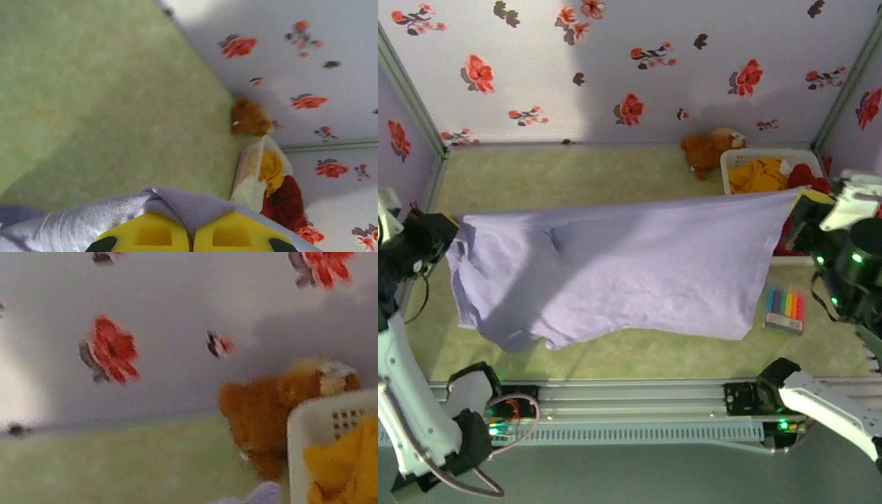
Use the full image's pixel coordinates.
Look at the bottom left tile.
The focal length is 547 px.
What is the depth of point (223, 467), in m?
0.715
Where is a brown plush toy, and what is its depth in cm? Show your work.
Location: (276, 406)
Edge pixels: (238, 445), (315, 359)
Apparent size = √((315 − 238)² + (445 − 359)²) = 115 px
Physical size ≈ 14.8 cm
Distance from the camera = focal length × physical size ÷ apparent size = 547 × 14.8 ÷ 115 = 70.4 cm
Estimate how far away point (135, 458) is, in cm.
75.9
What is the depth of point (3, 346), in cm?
78.3
